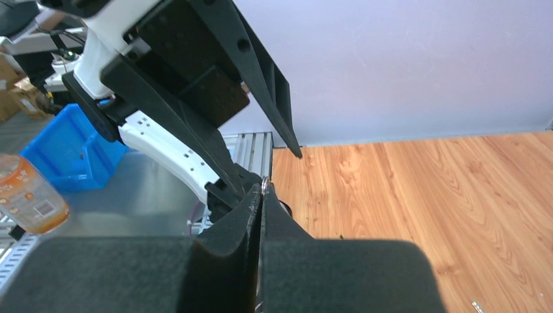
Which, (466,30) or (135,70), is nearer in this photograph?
(135,70)

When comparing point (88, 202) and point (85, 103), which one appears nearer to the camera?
point (85, 103)

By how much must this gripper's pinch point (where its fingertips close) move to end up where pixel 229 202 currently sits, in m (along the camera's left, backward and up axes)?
(0.058, -0.254, -0.049)

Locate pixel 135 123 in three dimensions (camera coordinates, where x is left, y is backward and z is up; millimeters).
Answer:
(229, -462, 52)

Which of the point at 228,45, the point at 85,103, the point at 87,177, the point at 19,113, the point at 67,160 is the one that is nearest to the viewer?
the point at 228,45

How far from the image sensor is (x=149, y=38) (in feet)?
0.581

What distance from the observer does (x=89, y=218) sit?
0.586m

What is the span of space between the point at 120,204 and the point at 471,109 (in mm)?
849

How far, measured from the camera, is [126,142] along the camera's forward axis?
0.479 m

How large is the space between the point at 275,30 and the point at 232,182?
0.478 metres

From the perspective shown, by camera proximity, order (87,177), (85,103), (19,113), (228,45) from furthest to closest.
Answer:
1. (19,113)
2. (87,177)
3. (85,103)
4. (228,45)

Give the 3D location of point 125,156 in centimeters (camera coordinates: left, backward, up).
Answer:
(39.1, -73.6, -0.3)

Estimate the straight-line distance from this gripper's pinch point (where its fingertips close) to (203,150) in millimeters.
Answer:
66

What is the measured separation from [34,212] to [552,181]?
99.2cm

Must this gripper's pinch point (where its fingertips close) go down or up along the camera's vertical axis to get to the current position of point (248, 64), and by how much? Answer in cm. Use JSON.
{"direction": "up", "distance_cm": 7.7}

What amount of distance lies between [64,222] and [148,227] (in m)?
0.190

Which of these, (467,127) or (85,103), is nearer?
(85,103)

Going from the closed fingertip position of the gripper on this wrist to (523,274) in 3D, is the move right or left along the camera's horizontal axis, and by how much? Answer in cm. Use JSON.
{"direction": "right", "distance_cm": 37.8}

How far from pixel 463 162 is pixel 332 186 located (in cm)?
28.8

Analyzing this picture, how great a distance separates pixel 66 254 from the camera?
0.106ft

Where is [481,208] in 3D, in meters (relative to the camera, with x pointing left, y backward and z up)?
(-0.379, -0.507, -0.099)

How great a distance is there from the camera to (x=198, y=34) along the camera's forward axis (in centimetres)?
18.7

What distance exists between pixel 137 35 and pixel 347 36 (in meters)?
0.501

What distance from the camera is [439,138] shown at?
0.668 m

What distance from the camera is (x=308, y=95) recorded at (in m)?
0.676

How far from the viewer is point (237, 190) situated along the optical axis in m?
0.198

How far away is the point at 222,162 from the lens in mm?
203
